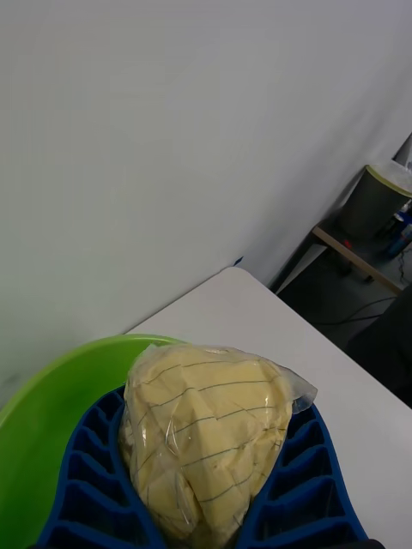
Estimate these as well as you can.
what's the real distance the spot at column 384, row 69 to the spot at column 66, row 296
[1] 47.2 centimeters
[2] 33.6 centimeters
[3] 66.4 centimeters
[3] 66.4 centimeters

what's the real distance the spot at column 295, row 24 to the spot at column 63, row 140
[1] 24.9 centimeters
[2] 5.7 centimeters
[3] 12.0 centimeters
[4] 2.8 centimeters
[1] 24.9 centimeters

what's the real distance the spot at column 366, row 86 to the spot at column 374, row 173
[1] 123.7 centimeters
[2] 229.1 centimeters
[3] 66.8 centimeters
[3] 66.8 centimeters

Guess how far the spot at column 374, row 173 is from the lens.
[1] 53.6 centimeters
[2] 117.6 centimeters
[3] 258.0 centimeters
[2] 117.6 centimeters

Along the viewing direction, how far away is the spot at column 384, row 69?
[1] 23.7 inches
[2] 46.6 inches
[1] 23.7 inches

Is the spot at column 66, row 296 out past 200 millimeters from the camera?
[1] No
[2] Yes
[2] Yes

